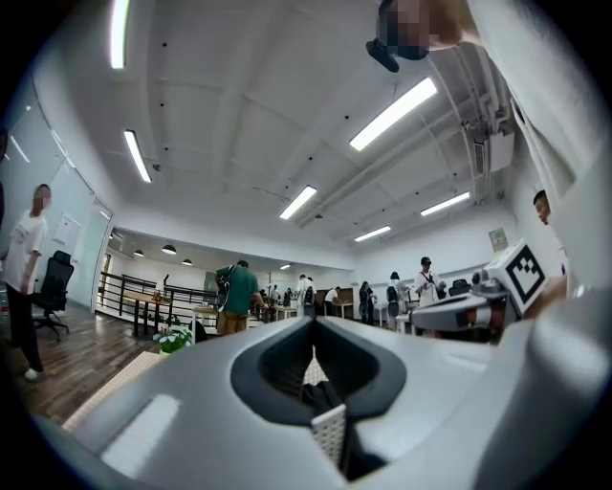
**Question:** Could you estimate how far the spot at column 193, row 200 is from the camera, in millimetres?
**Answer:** 3085 millimetres

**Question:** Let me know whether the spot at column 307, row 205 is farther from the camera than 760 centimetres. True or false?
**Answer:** false

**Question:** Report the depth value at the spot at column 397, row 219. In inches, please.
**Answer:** 161.6 inches

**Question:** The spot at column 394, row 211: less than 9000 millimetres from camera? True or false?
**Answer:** true

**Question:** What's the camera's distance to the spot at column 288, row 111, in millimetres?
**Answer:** 1760 millimetres

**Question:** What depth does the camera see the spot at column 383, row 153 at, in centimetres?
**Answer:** 229.9 centimetres

